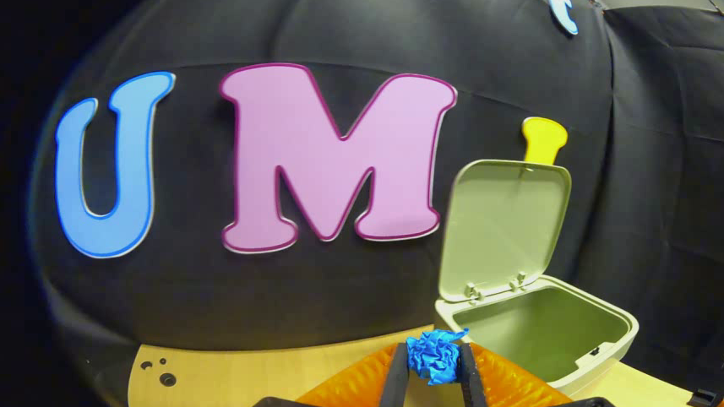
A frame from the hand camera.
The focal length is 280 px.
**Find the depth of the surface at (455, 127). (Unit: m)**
approximately 0.419 m

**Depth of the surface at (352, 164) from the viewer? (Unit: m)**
approximately 0.393 m

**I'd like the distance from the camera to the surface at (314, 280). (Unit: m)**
approximately 0.433 m

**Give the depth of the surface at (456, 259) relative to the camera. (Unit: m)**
approximately 0.286 m

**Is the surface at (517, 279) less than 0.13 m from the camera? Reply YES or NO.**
NO

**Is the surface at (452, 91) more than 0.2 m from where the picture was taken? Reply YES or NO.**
YES

